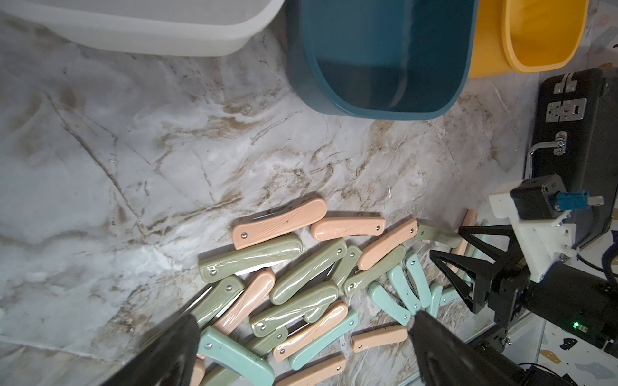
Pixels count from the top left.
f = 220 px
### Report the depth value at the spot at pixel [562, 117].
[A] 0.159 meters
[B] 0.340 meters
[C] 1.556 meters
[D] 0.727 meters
B

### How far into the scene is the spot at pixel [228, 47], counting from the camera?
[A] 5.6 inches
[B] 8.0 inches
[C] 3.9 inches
A

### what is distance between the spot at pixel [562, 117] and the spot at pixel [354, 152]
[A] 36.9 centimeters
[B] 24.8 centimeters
A

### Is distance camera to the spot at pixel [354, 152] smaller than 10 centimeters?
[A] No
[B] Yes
A

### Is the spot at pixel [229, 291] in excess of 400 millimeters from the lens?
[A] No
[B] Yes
A

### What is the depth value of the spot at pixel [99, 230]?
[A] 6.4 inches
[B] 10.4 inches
A

